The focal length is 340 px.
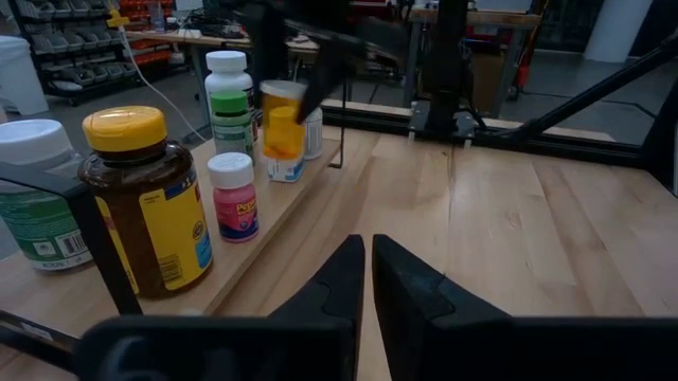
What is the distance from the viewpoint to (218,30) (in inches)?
87.65

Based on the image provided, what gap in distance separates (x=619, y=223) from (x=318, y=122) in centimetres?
42.8

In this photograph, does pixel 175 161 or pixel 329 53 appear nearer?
pixel 175 161

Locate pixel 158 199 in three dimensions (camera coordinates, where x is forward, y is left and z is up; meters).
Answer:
(0.226, 0.121, -0.004)

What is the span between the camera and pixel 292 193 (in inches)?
16.15

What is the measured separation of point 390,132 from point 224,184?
0.480 metres

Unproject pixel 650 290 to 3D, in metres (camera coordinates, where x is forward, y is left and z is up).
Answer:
(0.355, -0.323, -0.101)

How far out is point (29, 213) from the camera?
0.247 m

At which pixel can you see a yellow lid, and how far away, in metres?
(125, 129), 0.208 metres

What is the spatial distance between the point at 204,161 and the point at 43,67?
12.598 feet

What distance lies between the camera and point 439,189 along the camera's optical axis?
0.521m

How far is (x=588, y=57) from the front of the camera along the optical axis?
4.546 meters

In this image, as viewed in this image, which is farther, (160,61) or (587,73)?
(587,73)

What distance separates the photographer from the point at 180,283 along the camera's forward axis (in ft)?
0.870

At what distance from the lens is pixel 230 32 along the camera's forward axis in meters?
2.172

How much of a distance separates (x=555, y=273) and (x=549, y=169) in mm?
282

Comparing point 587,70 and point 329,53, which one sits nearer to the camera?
point 329,53

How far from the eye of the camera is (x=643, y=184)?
1.819 ft
